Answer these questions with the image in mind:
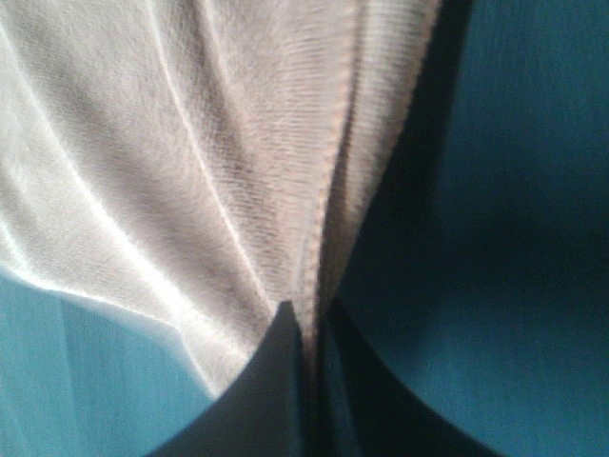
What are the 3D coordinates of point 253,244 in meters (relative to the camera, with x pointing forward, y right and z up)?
(0.143, -0.015, -0.010)

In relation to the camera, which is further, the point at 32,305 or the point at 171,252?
the point at 32,305

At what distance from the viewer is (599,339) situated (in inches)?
4.45

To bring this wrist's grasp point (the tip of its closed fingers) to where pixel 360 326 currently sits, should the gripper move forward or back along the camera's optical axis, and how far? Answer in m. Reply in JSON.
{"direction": "forward", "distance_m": 0.026}

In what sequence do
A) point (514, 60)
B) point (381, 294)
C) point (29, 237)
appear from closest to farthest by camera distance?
point (514, 60), point (381, 294), point (29, 237)

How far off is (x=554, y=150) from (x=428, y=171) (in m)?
0.028

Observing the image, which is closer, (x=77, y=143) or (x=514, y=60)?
(x=514, y=60)

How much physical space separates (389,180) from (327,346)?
52 millimetres

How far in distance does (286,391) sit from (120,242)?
12.3cm

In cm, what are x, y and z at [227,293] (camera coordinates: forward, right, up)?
(15.6, -2.5, -2.7)

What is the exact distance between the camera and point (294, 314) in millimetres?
107

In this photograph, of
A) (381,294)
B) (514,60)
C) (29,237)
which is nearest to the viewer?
(514,60)

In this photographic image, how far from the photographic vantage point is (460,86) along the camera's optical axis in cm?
11.4

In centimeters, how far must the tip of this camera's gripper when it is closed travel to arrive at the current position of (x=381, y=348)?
3.5

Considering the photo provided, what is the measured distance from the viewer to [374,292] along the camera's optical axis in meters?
0.141

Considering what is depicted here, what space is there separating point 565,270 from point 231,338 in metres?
0.101

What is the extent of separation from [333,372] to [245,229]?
0.220 feet

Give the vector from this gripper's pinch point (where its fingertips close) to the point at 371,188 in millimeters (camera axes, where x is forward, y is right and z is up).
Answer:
(8, 18, 38)

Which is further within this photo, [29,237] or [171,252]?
[29,237]

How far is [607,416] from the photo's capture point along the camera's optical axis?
0.384 feet

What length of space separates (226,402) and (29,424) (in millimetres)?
295

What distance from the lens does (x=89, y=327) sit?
0.231m

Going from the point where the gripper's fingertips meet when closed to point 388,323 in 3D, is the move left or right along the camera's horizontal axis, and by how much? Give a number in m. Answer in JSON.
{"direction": "right", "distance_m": 0.025}

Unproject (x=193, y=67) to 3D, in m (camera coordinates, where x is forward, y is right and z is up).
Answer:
(0.139, -0.032, 0.042)

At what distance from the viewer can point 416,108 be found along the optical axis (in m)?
0.119

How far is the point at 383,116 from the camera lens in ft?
0.395

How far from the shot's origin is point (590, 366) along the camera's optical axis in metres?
0.116
